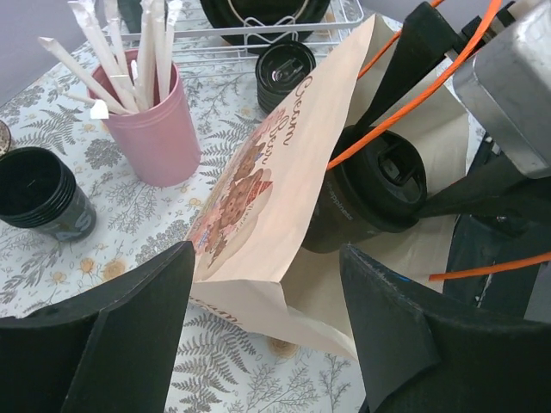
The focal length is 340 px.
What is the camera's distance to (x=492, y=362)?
5.1 centimetres

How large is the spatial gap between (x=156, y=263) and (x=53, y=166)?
36.2 centimetres

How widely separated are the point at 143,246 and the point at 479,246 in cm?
47.0

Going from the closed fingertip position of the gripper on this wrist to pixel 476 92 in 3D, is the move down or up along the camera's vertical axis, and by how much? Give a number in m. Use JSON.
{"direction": "up", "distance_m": 0.051}

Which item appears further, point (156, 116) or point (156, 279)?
point (156, 116)

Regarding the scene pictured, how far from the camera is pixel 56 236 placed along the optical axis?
16.46 inches

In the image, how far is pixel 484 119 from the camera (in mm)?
98

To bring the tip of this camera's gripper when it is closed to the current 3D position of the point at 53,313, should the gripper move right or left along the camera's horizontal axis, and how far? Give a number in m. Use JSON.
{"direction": "left", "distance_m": 0.044}

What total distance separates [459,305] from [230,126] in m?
0.507

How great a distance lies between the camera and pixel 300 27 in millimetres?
489

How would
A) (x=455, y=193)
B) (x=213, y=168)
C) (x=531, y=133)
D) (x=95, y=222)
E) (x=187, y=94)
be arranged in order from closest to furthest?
(x=531, y=133) → (x=455, y=193) → (x=95, y=222) → (x=213, y=168) → (x=187, y=94)

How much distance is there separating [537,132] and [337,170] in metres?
0.147

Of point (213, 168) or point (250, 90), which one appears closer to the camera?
point (213, 168)

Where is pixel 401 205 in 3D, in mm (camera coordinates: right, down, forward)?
(91, -3, 230)

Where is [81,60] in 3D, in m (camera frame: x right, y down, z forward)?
(-0.340, -0.271, 0.606)

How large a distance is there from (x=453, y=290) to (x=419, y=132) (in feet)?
0.860

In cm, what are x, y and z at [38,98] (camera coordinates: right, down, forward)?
(-39.2, -18.9, 56.7)

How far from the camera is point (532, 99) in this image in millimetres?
84

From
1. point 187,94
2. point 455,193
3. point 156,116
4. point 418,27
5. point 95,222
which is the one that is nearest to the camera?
point 418,27

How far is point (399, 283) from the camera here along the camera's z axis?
98mm

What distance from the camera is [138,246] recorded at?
1.512 feet

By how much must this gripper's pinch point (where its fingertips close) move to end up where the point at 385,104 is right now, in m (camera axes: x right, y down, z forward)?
(0.071, -0.081, 0.051)

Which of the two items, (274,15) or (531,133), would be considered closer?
(531,133)

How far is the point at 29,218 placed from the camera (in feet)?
1.160

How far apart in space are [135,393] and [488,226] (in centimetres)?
53.6

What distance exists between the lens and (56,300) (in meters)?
0.428

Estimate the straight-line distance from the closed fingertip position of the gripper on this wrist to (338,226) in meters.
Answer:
0.120
